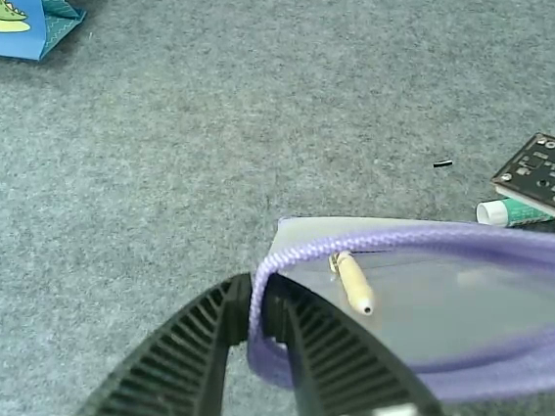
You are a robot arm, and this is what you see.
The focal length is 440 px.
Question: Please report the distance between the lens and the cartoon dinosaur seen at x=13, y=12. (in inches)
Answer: 11.6in

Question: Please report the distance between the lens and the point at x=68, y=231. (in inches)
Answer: 10.6in

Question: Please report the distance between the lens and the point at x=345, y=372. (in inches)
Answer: 3.6in

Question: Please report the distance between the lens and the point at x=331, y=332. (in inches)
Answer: 4.1in

